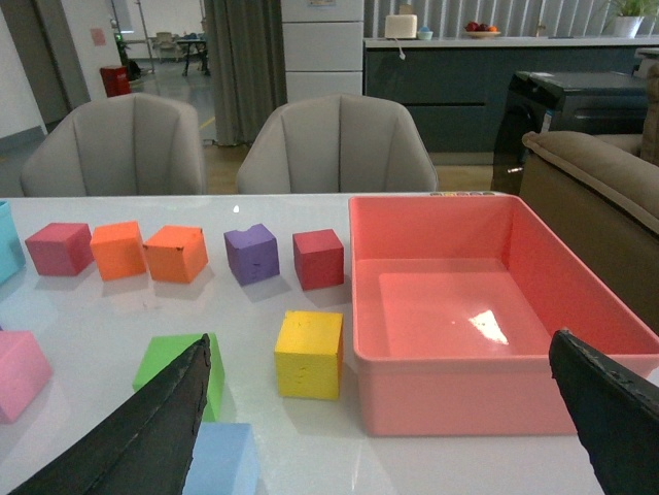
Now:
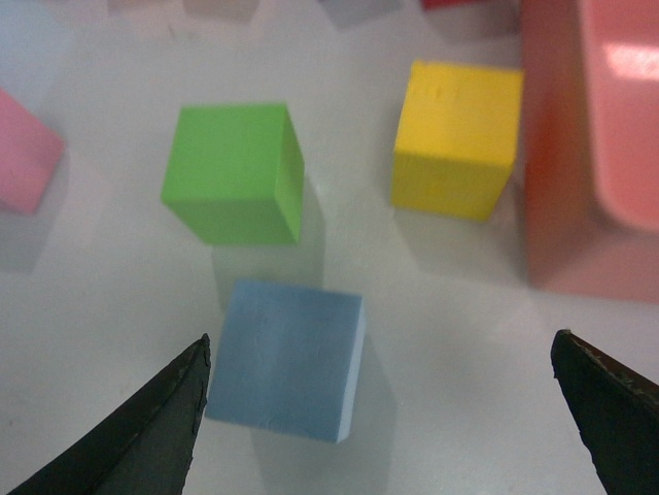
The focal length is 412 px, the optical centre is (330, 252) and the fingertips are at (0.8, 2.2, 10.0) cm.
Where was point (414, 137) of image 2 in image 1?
[285, 345]
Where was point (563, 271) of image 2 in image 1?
[372, 411]
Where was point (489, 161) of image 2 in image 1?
[324, 352]
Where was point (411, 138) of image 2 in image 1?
[283, 345]
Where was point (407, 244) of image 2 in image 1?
[290, 418]
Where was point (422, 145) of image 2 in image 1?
[289, 348]
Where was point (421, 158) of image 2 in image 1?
[289, 354]
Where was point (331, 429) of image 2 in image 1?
out of view
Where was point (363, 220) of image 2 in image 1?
[262, 405]
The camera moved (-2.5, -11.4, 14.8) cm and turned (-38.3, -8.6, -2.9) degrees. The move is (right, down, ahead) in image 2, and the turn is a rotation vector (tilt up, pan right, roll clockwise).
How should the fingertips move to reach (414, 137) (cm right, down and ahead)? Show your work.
Same point in image 1: (285, 345)
Lens distortion: small
With the camera's turn undone = (285, 345) rotated by (38.3, 8.6, 2.9) degrees = (351, 54)
Shift in y = 54 - 137 = -83 px
Pixels from centre = 54 - 252 = -198 px
Depth = (focal length × move down - pixels from centre × move ahead) / shift = (412 × (-11.4) - (-198) × 14.8) / (-83) = (-4696.8 - (-2930.4)) / (-83) = -1766.4 / (-83) = 21.3 cm
Right of the camera = (x - centre x) × depth / focal length = (414 - 330) × 21.3 / 412 = 4.3 cm
Down from the camera = (y - centre y) × depth / focal length = (137 - 252) × 21.3 / 412 = -5.9 cm
Offset = (right, down, depth) - fingertips = (4.3, -5.9, 21.3) - (0.8, 2.2, 10.0) = (3.5, -8.1, 11.3) cm
Between the fingers? no
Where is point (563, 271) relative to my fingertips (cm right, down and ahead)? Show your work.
Same point in image 1: (372, 411)
Lens distortion: small
With the camera's turn undone = (372, 411) rotated by (38.3, 8.6, 2.9) degrees = (435, 128)
Shift in y = 128 - 271 = -143 px
Pixels from centre = 128 - 252 = -124 px
Depth = (focal length × move down - pixels from centre × move ahead) / shift = (412 × (-11.4) - (-124) × 14.8) / (-143) = (-4696.8 - (-1835.2)) / (-143) = -2861.6 / (-143) = 20.0 cm
Right of the camera ≈ 11.5 cm
Down from the camera ≈ 0.9 cm
Offset = (right, down, depth) - fingertips = (11.5, 0.9, 20.0) - (0.8, 2.2, 10.0) = (10.7, -1.3, 10.0) cm
Between the fingers? no
